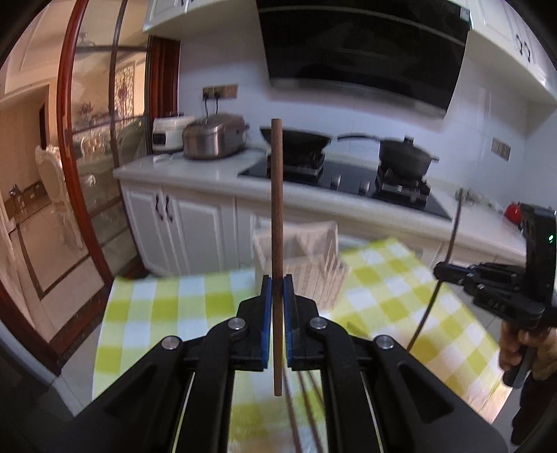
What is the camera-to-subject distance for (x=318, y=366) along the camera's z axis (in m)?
0.064

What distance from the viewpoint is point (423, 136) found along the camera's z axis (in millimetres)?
865

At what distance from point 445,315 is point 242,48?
1499mm

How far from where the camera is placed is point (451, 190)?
0.909 meters

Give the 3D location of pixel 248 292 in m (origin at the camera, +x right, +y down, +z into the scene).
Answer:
(-0.059, 0.127, 0.420)

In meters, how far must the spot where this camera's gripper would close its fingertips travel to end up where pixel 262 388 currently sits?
0.234

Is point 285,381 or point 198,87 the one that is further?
point 198,87

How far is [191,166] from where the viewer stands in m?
0.868

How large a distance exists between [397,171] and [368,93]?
1.445 ft

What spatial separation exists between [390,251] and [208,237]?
706 millimetres

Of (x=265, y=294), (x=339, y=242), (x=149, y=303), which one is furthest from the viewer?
(x=339, y=242)

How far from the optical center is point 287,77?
856 millimetres

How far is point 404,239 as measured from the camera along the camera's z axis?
602mm

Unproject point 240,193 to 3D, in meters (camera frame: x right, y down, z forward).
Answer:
(-0.124, -0.119, 0.694)

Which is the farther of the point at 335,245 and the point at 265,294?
the point at 335,245

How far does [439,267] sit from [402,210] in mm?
455

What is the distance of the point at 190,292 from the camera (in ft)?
1.329

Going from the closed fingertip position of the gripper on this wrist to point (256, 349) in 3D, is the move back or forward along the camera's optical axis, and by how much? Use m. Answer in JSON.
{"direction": "back", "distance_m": 0.063}

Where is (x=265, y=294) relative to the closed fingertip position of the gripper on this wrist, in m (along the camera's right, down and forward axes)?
(-0.006, -0.003, -0.029)

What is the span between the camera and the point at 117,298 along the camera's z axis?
1.155 ft

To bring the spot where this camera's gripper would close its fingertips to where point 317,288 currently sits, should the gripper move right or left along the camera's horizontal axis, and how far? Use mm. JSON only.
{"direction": "right", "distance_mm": 65}

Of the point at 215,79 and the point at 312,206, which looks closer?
the point at 312,206

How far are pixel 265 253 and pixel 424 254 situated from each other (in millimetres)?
579

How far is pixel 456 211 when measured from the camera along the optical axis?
643 mm

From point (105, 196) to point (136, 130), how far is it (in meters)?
0.490

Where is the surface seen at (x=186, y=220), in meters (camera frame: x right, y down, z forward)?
(-0.403, -0.041, 0.884)

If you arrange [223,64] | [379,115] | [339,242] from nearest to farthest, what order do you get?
[339,242] → [379,115] → [223,64]
